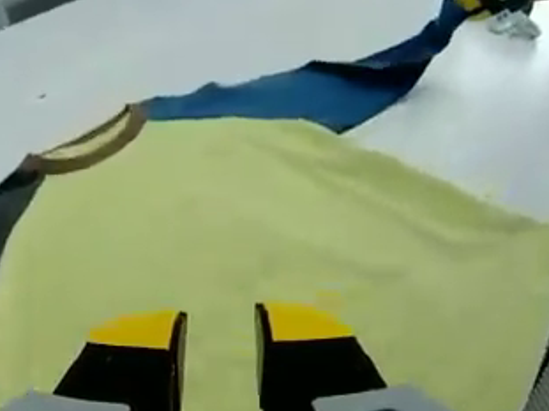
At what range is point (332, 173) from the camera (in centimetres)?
29.5

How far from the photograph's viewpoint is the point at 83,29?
627mm

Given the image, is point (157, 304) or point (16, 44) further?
point (16, 44)

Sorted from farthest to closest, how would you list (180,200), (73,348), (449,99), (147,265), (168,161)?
(449,99) > (168,161) > (180,200) > (147,265) > (73,348)

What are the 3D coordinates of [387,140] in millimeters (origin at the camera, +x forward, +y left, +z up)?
(335, -106, 57)

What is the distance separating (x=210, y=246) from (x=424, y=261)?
0.143 metres

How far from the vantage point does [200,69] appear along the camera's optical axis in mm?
447

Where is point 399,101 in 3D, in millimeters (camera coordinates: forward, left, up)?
(383, -140, 107)

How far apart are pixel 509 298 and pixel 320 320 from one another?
7.16 inches

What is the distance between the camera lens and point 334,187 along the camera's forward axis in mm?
284

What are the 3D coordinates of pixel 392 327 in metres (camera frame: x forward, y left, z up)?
(0.204, -0.070, -0.072)

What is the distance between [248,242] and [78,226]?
127 millimetres

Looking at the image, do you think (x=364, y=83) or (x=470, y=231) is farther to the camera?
(x=364, y=83)

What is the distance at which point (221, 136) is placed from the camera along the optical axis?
13.18 inches

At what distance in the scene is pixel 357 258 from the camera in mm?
239

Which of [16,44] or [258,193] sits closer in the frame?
[258,193]

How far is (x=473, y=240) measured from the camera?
24.4 cm

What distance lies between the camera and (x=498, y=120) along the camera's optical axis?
1.166 feet

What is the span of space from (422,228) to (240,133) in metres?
0.181

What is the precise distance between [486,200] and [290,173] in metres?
0.166

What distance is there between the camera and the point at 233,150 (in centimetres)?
32.0

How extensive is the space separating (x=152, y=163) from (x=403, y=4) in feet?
2.103

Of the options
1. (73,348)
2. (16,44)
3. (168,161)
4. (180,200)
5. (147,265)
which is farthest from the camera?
(16,44)
